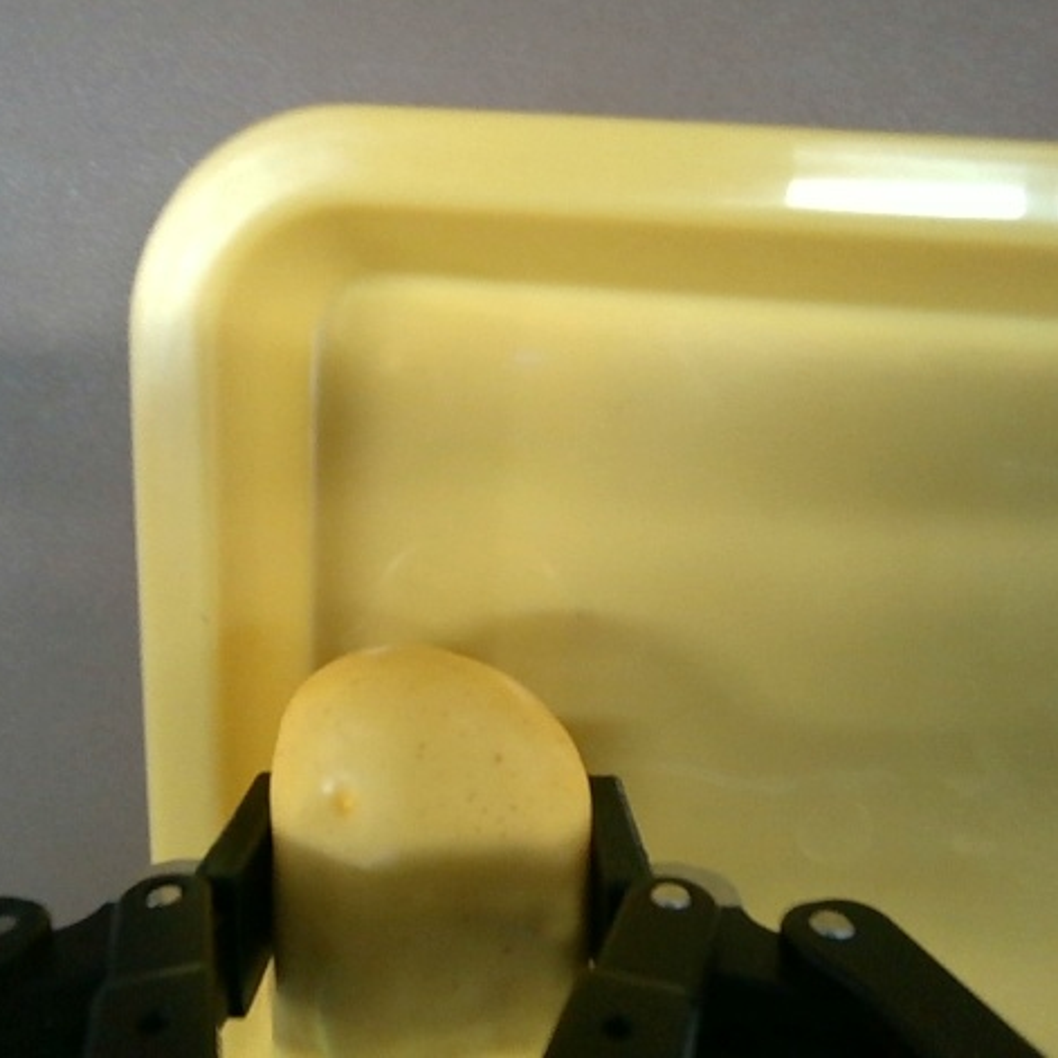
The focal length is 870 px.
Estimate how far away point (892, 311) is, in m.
0.17
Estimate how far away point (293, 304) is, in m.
0.17
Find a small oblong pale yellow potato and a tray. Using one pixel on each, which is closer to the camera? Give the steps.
Small oblong pale yellow potato: at (430, 787), depth ≈ 13.1 cm
Tray: at (780, 441), depth ≈ 17.5 cm
Compare the depths: 13.1 < 17.5
Answer: small oblong pale yellow potato
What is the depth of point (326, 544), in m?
0.19
